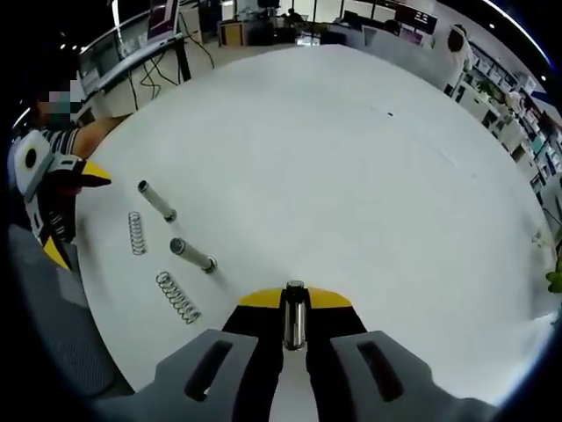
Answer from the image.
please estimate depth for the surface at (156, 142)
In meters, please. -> 0.247
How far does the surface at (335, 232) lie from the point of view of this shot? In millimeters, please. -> 174
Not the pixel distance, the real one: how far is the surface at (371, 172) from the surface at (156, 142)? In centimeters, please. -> 33.7
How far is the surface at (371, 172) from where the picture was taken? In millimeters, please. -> 213
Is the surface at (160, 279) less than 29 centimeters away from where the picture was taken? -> Yes
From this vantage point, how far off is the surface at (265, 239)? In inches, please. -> 6.7
